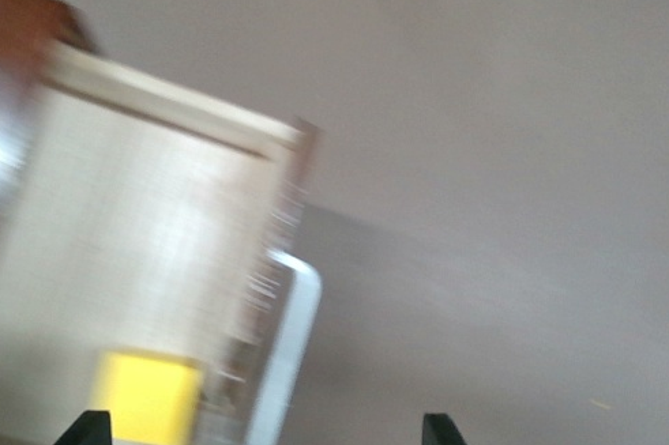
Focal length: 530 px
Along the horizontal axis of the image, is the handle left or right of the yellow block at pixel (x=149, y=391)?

Right

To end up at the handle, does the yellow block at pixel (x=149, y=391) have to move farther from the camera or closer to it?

Farther

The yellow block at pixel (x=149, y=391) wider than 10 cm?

No

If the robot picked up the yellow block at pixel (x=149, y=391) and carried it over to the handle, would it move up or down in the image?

Up

